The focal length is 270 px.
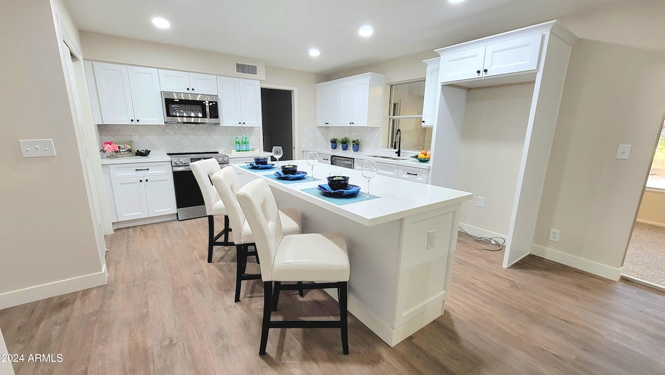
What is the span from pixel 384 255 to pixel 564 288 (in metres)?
1.93

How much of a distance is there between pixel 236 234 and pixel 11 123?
174 cm

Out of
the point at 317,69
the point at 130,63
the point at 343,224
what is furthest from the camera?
the point at 317,69

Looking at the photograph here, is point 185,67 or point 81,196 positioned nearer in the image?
point 81,196

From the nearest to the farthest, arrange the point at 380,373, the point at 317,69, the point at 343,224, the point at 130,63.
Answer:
the point at 380,373, the point at 343,224, the point at 130,63, the point at 317,69

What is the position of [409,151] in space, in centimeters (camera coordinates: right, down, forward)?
(122, -58, 424)

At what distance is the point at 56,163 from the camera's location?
2.04 m

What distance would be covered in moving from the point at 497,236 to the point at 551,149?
1.16 m

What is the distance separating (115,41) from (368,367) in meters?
4.62

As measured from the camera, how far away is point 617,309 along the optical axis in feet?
6.83

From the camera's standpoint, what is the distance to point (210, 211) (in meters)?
2.53

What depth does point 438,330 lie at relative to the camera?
1.83 meters

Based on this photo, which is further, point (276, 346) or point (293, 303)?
point (293, 303)

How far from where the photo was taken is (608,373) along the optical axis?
1.53m

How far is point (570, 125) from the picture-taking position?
2.62 meters

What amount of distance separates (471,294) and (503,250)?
1.17 meters

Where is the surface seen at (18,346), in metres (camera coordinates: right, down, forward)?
(-1.95, 0.98, 1.66)

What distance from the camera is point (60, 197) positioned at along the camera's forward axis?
2.08 m

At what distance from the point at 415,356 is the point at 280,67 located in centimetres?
495

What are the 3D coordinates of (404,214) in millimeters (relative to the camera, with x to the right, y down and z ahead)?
(371, 138, 1382)

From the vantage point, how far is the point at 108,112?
139 inches

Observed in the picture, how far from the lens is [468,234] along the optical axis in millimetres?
3562

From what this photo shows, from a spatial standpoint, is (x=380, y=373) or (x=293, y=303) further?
(x=293, y=303)
